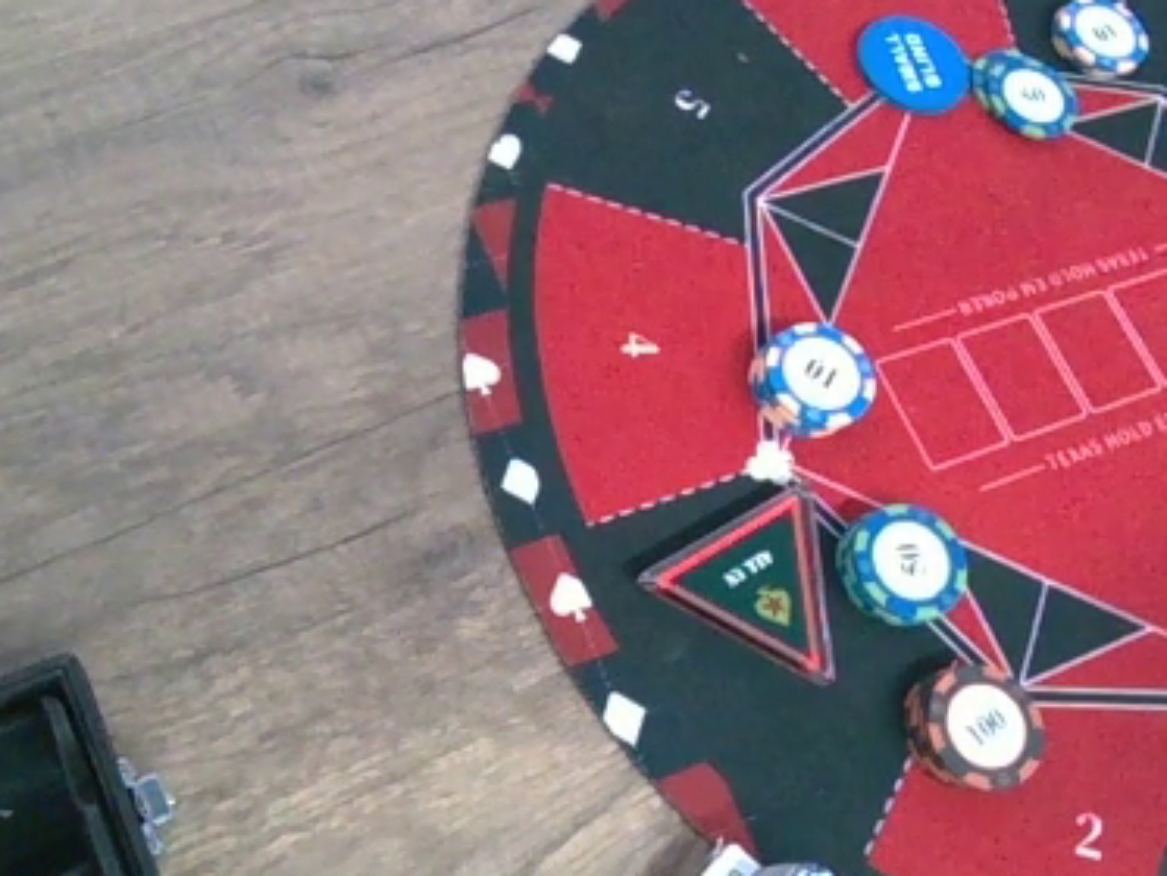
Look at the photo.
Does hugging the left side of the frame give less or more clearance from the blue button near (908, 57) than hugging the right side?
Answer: more
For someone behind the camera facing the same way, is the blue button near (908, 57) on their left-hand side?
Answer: no
